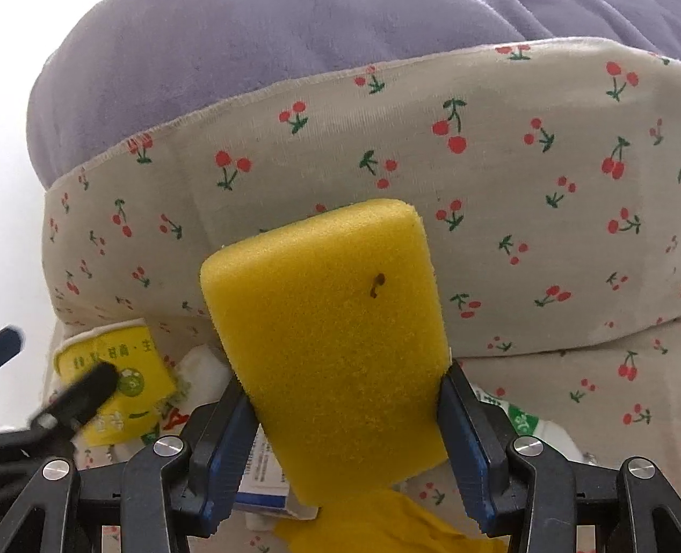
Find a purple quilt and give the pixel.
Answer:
(349,24)

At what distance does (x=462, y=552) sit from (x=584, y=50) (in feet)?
0.810

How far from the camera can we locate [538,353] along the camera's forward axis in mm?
197

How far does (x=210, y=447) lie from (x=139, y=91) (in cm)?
16.7

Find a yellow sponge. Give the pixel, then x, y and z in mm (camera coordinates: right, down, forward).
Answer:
[327, 330], at (-3, 14, 95)

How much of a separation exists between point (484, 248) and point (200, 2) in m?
0.189

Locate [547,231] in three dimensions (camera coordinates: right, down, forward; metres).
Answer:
(0.095, -0.020, 0.152)

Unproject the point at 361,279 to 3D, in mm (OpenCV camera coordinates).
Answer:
(5, 1, 94)

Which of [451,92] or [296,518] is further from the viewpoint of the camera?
[296,518]

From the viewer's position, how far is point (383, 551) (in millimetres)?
153

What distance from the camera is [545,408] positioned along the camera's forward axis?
0.181 m

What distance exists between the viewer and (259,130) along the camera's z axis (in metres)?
0.143

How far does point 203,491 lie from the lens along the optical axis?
0.214 feet

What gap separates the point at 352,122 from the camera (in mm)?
137

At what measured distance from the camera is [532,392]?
18.8 cm

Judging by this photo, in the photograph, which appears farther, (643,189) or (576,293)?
(576,293)

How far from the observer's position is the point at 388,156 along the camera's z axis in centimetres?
13.9

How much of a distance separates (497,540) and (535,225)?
0.165 m

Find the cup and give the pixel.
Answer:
(113, 384)

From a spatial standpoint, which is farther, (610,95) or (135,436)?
(135,436)
